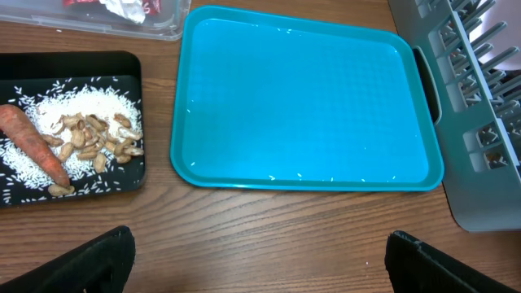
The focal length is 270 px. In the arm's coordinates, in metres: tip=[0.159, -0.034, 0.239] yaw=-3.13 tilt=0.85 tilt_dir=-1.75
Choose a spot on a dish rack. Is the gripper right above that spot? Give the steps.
Dish rack: at (473, 93)
Going straight down, the gripper lands at: (217, 246)
Error right in the image ≈ 0.350 m
Error up in the image ≈ 0.213 m
Image right, in the arm's axes = (cos(yaw), sin(yaw)) = (cos(-3.13), sin(-3.13)) = (-1.000, -0.012)
Image up, in the arm's axes = (-sin(yaw), cos(yaw)) = (0.012, -1.000)
Move = error right × image right + error up × image up = 0.350 × (-1.000, -0.012) + 0.213 × (0.012, -1.000) = (-0.347, -0.217) m
New position = tip + move = (0.159, -0.034) + (-0.347, -0.217) = (-0.188, -0.251) m
Length of the move = √((-0.347)² + (-0.217)²) = 0.409 m
Lined up (within 0.02 m)? 0.409 ≥ 0.02, so no
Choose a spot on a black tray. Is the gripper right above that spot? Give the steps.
Black tray: at (31, 70)
Going straight down, the gripper lands at: (217, 246)
Error right in the image ≈ -0.251 m
Error up in the image ≈ 0.205 m
Image right, in the arm's axes = (cos(yaw), sin(yaw)) = (cos(-3.13), sin(-3.13)) = (-1.000, -0.012)
Image up, in the arm's axes = (-sin(yaw), cos(yaw)) = (0.012, -1.000)
Move = error right × image right + error up × image up = -0.251 × (-1.000, -0.012) + 0.205 × (0.012, -1.000) = (0.253, -0.202) m
New position = tip + move = (0.159, -0.034) + (0.253, -0.202) = (0.412, -0.236) m
Length of the move = √(0.253² + (-0.202)²) = 0.324 m
Lined up (within 0.02 m)? 0.324 ≥ 0.02, so no
